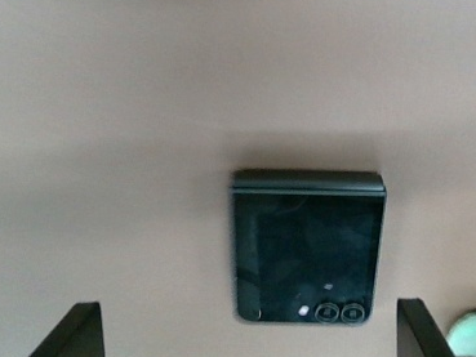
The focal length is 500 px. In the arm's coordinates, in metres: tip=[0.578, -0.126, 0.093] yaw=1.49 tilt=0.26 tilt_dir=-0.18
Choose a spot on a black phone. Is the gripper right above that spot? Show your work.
Black phone: at (307, 224)
Spot straight below the gripper: (262, 199)
Gap right in the image ≈ 0.021 m
Gap up in the image ≈ -0.013 m
Image right, in the arm's axes = (cos(yaw), sin(yaw)) = (cos(1.49), sin(1.49)) = (0.081, 0.997)
Image up, in the arm's axes = (-sin(yaw), cos(yaw)) = (-0.997, 0.081)
Move = gap right × image right + gap up × image up = 0.021 × (0.081, 0.997) + (-0.013) × (-0.997, 0.081) = (0.015, 0.020) m
New position = tip + move = (0.578, -0.126) + (0.015, 0.020) = (0.593, -0.106) m
Length of the move = √(0.015² + 0.020²) = 0.025 m
Lined up (within 0.02 m)? 0.025 ≥ 0.02, so no
